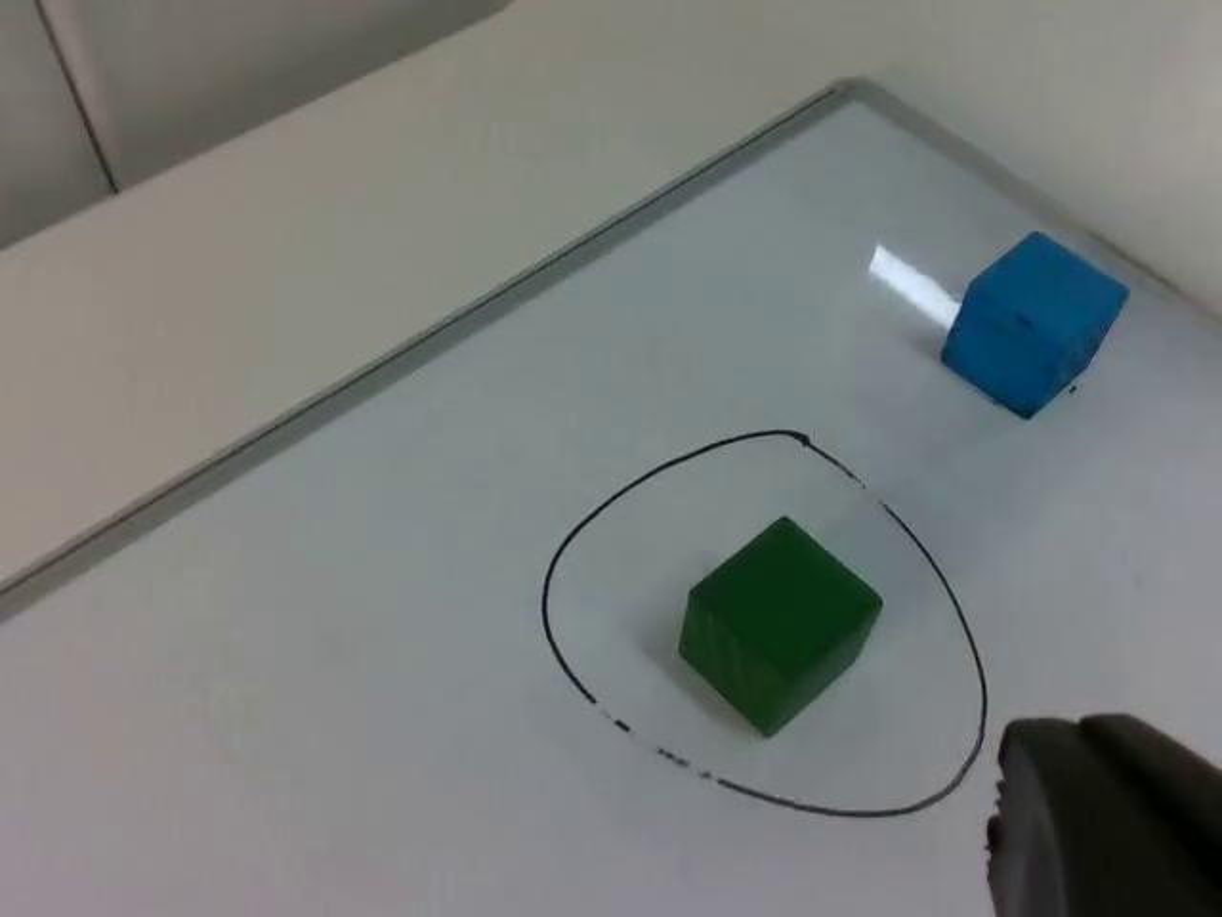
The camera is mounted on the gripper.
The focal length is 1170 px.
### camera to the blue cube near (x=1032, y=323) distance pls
48.8 centimetres

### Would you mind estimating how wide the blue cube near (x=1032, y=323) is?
6.4 centimetres

